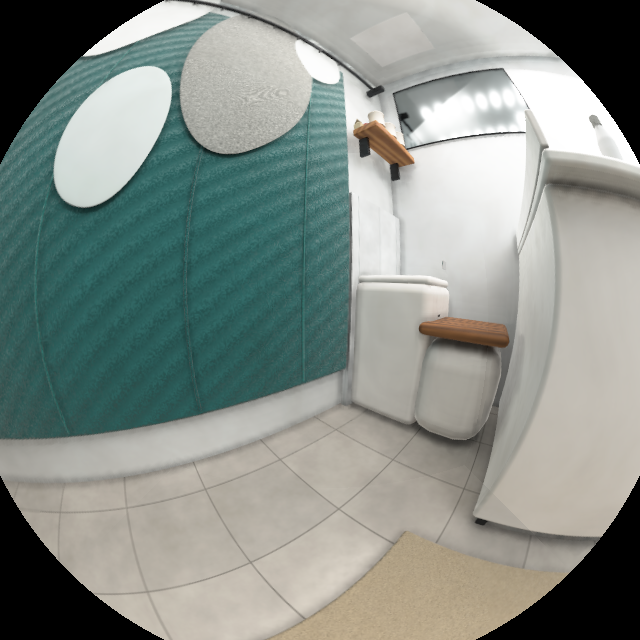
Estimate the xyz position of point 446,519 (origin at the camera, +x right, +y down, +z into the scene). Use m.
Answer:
(0.364, 0.574, 0.344)

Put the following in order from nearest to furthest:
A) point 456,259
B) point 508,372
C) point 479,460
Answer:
point 479,460
point 508,372
point 456,259

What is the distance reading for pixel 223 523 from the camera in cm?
35.7

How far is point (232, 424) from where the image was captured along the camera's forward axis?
69.0 cm

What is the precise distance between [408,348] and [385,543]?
0.715 metres

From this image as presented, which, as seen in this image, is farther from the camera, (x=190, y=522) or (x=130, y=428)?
(x=130, y=428)

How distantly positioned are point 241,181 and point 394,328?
80.9 cm

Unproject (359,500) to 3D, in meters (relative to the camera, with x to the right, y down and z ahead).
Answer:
(0.120, 0.550, 0.483)

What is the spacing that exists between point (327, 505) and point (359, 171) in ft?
4.956

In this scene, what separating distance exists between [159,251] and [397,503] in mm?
992

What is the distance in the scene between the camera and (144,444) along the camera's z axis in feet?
1.490

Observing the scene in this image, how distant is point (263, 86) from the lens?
47.2cm

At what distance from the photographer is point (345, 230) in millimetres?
913

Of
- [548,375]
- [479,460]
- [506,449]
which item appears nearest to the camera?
[548,375]

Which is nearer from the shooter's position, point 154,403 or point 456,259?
point 154,403

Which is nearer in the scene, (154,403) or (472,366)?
(154,403)

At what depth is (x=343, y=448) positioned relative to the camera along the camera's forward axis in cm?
74.3

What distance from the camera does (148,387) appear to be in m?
0.448

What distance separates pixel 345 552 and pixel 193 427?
60.9 cm

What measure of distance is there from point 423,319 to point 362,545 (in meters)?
0.792

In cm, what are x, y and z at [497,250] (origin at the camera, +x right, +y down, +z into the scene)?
(95.6, -37.4, 83.3)

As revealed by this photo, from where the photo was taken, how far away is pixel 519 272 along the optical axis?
714 mm

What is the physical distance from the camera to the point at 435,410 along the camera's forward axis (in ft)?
2.315
